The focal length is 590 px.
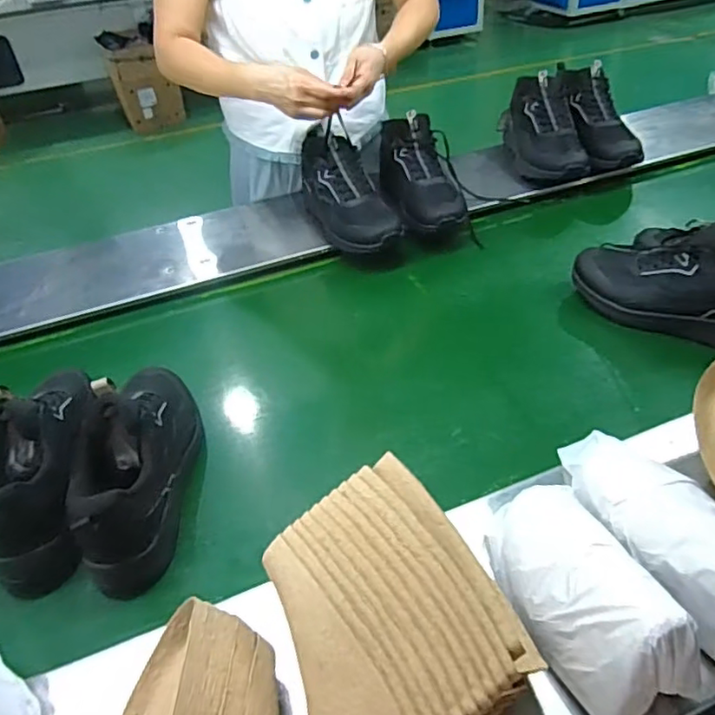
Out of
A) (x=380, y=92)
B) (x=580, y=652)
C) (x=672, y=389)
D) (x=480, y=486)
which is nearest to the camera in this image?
(x=580, y=652)

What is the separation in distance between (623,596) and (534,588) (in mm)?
75

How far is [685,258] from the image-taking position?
2.497 ft

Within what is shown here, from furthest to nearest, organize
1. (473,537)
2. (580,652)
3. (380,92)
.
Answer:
(380,92) > (473,537) > (580,652)

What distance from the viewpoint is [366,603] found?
42.9 cm

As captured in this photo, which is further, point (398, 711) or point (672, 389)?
point (672, 389)

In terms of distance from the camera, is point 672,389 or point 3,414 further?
point 672,389

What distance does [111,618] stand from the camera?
23.48 inches

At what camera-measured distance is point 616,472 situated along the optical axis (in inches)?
22.58

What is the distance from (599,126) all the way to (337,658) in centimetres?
107.9

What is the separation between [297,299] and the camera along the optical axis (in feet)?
3.203

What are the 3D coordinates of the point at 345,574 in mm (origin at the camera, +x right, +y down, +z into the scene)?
(-8, 159, 443)

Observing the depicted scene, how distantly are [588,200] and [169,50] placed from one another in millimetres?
793

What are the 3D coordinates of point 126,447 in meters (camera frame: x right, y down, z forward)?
(-0.244, 0.095, 0.636)

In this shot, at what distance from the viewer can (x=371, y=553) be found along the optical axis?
1.471 ft

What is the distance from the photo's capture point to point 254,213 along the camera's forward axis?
1.163 meters

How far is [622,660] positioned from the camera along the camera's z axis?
16.81 inches

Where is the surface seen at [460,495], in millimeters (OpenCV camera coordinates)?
(112, 149, 649)

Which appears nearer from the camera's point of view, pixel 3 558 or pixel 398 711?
pixel 398 711

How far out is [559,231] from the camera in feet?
3.498

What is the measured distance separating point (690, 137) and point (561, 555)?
1084mm

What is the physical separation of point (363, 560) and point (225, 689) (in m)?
0.125

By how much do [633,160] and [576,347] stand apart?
1.649 feet
